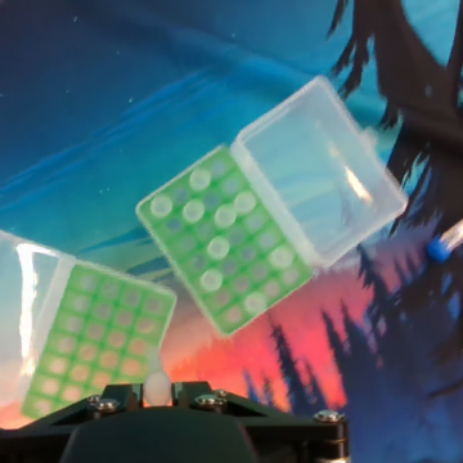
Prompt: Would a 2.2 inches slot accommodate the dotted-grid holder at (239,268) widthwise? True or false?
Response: false

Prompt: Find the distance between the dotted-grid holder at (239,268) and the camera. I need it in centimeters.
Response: 45.1 centimeters

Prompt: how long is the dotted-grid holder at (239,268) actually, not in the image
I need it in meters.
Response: 0.124 meters

